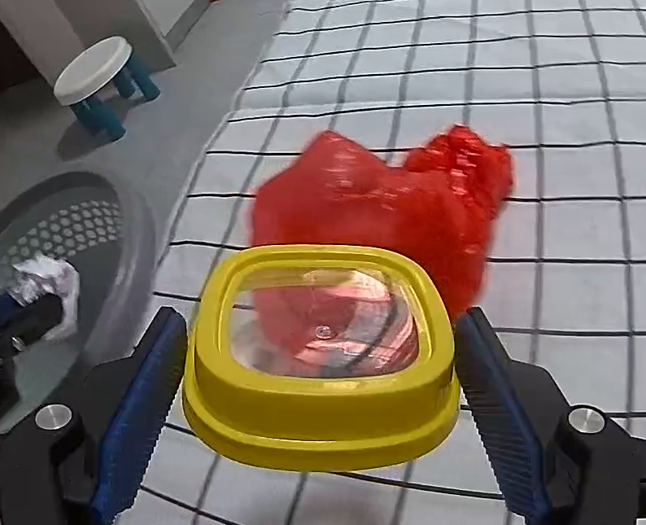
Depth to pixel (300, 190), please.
Roughly 0.209 meters.
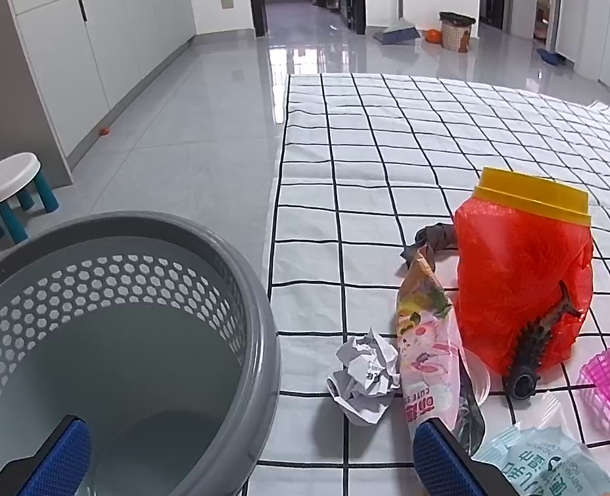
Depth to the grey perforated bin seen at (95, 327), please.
Roughly 0.333 meters.
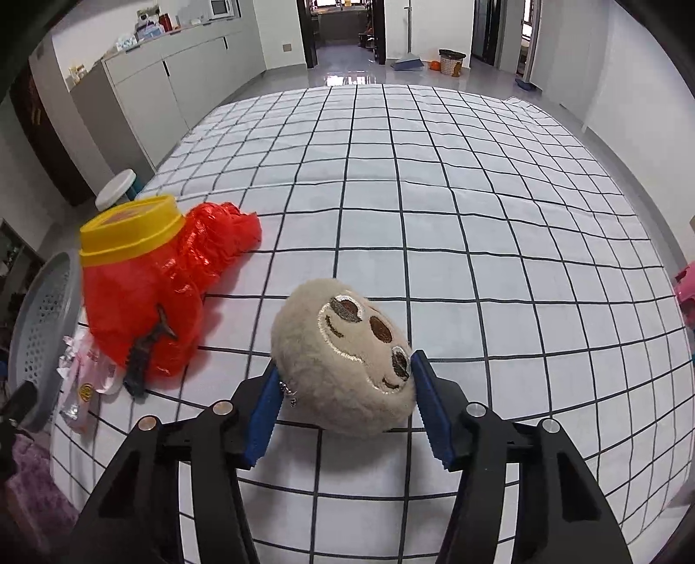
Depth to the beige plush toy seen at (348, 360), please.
Roughly 0.097 meters.
